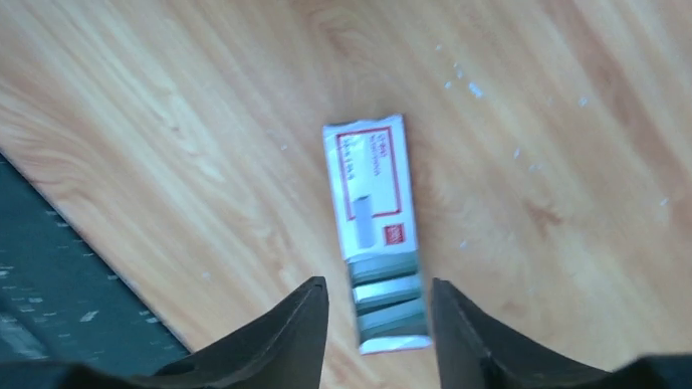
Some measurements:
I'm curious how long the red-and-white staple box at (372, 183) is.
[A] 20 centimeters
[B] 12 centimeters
B
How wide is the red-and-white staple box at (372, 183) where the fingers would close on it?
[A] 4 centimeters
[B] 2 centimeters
A
